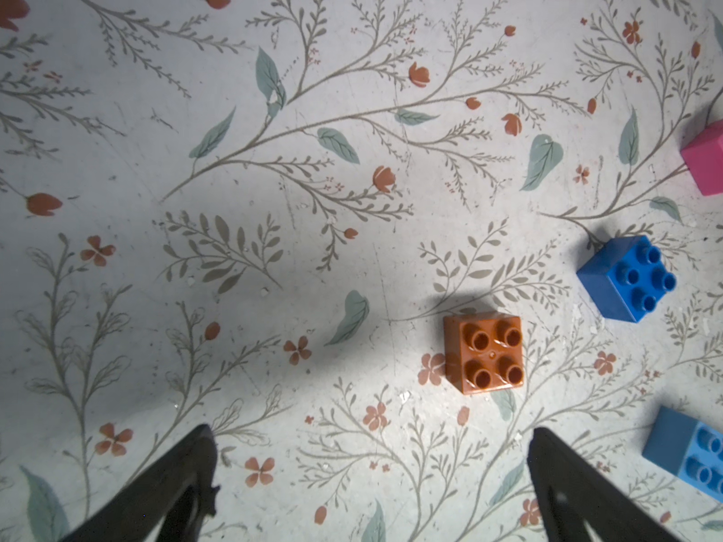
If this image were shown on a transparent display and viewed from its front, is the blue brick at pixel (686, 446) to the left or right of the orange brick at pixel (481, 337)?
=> right
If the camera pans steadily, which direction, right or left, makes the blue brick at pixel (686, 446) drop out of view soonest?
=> left
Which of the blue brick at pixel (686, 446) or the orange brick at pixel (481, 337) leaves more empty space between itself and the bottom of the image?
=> the orange brick
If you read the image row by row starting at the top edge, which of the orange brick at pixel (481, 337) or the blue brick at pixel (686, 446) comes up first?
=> the orange brick
